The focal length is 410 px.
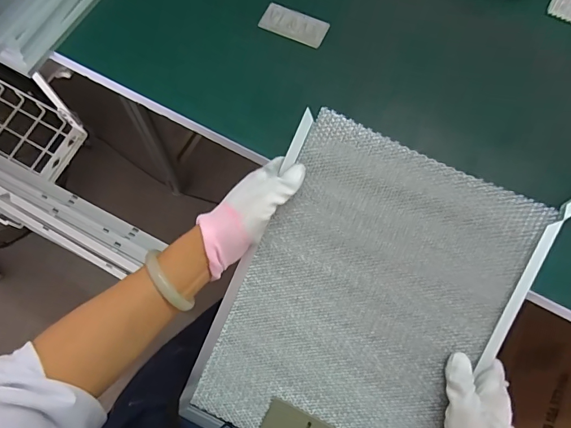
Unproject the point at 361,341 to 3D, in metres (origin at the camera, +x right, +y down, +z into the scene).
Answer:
(0.077, 0.129, 0.414)

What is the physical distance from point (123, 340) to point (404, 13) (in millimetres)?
475

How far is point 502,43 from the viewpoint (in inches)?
19.67

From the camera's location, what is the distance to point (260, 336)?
41.3cm

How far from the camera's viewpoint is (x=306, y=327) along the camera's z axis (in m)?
0.41

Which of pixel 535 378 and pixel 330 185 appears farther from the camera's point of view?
pixel 535 378

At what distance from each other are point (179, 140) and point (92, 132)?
0.28 metres

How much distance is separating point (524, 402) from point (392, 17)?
0.60 meters

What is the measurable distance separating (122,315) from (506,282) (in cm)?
36.0

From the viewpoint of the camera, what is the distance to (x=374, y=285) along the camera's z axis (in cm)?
41.6

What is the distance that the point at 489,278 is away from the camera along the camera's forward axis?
1.349ft

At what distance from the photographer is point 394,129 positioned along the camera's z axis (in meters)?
0.46

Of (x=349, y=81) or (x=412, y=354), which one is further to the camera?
(x=349, y=81)

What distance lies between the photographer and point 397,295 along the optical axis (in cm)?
41.6

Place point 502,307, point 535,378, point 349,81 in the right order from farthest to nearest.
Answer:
1. point 535,378
2. point 349,81
3. point 502,307

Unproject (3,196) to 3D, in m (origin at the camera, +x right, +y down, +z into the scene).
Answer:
(-0.407, -0.025, 0.571)

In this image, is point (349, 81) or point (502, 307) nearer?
point (502, 307)

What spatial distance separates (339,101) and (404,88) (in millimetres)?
74

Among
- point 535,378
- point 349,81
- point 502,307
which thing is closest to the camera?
point 502,307

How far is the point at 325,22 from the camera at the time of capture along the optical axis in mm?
510

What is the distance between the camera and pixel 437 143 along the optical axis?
457 mm

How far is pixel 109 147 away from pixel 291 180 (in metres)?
0.97

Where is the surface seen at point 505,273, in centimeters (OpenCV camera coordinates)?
(21.4, 5.8, 41.0)
